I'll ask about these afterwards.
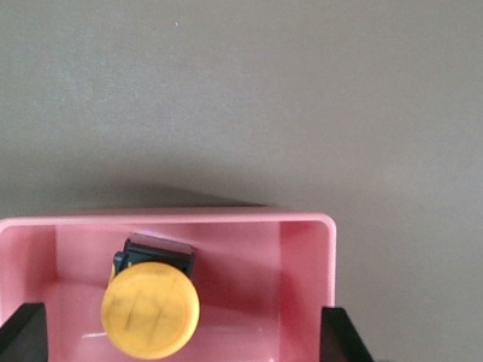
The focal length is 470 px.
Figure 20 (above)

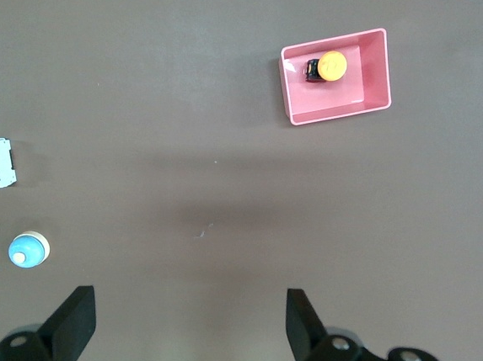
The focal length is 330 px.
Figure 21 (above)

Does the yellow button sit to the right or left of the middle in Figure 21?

Right.

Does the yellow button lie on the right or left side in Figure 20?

Left.

